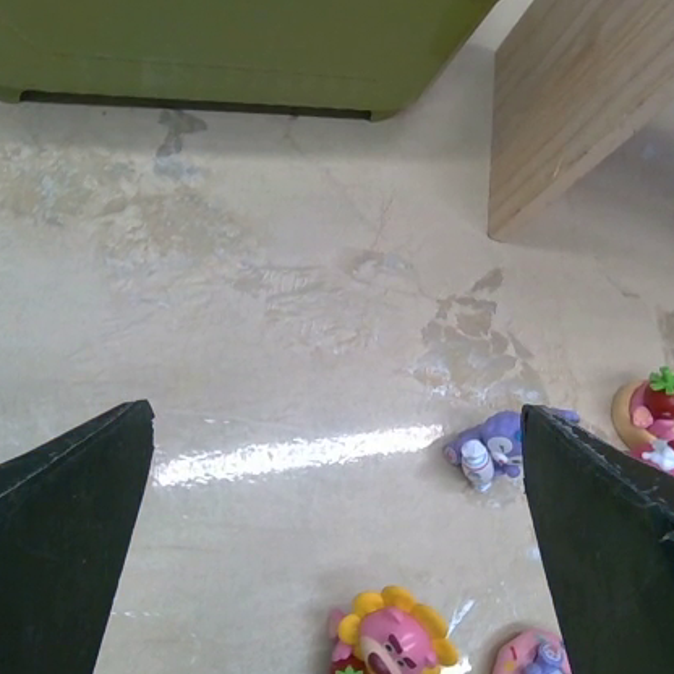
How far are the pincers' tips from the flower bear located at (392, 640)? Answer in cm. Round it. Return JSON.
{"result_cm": 20}

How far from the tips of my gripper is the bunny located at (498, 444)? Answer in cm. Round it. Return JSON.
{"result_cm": 24}

